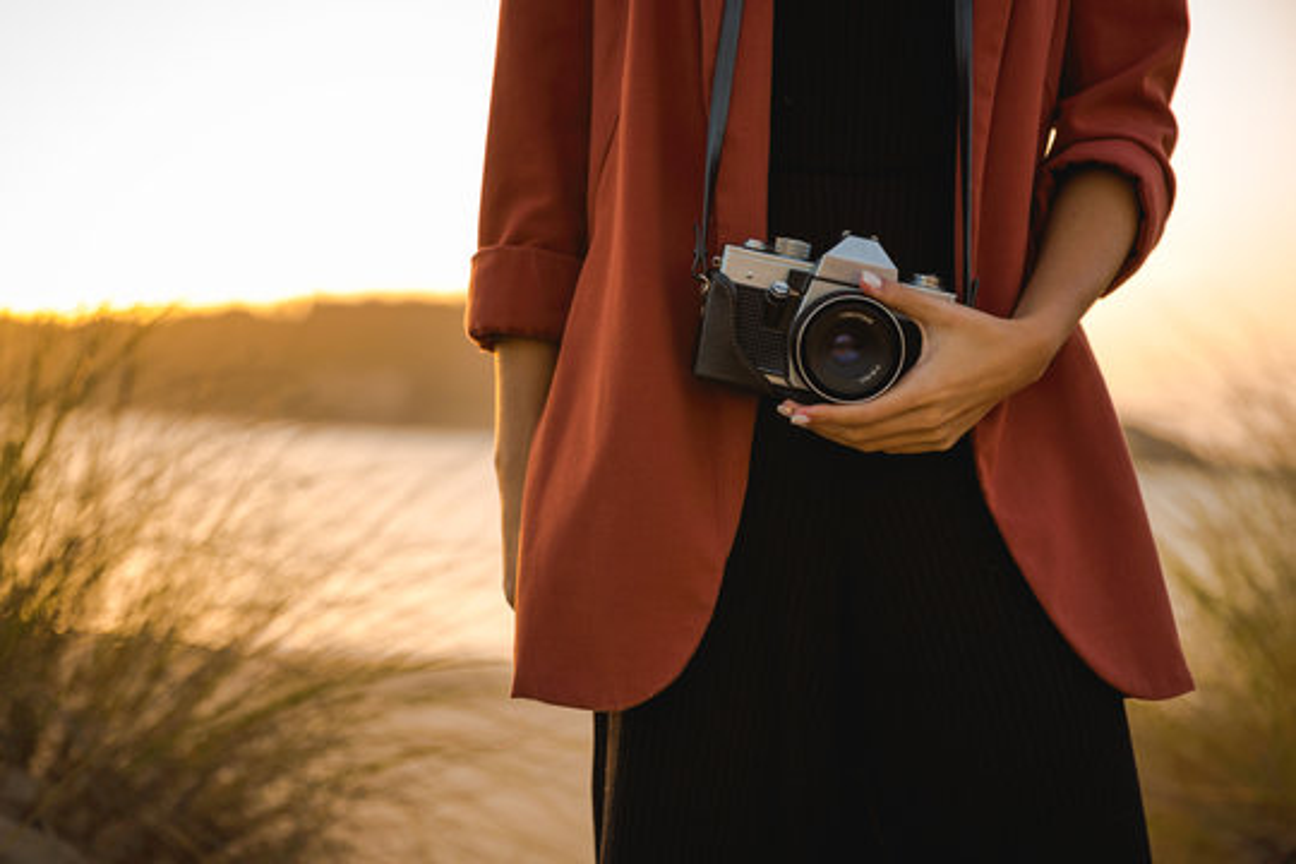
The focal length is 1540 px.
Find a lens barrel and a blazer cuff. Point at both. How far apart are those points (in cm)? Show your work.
Lens barrel: pixel (848, 346), depth ≈ 83.8 cm
Blazer cuff: pixel (1131, 169), depth ≈ 85.8 cm
Difference in the image plane ≈ 18.9 cm
Depth difference = 85.8 − 83.8 = 2.0 cm
Total distance = √(difference in the image plane² + depth difference²) = √(18.9² + 2.0²) = 19.0 cm
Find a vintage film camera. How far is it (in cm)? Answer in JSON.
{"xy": [807, 322], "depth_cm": 84.3}
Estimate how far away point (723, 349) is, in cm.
83.6
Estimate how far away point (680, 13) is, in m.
0.878
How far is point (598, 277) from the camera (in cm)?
88.1
